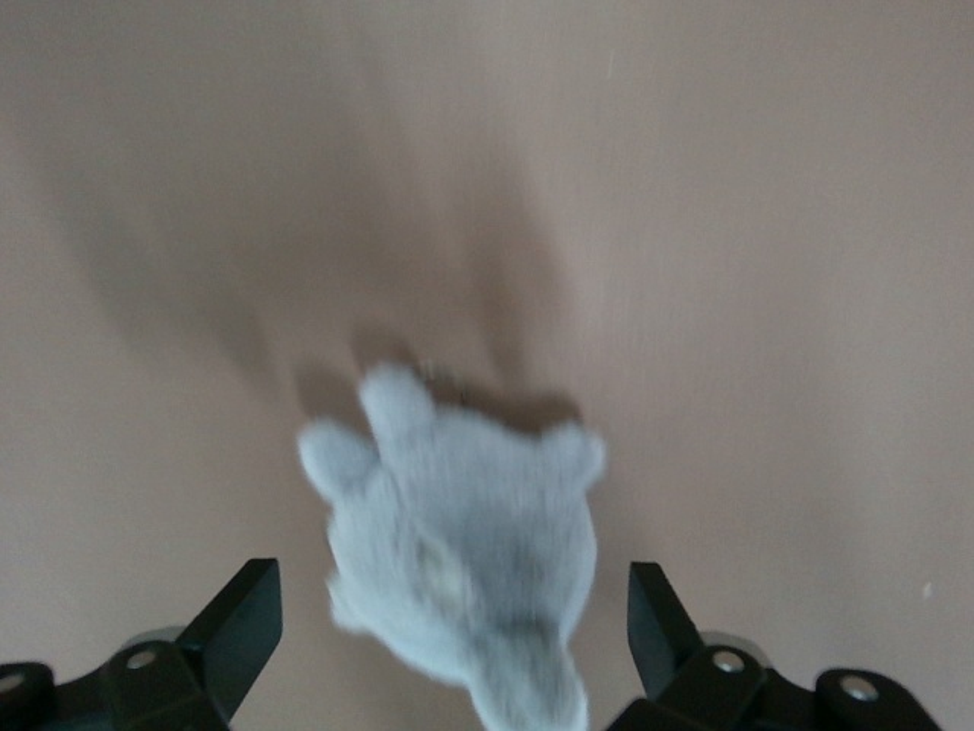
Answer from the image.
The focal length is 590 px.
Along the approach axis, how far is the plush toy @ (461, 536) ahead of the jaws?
0.039 meters
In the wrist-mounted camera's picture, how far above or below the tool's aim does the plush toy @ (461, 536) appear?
up by 0.002 meters
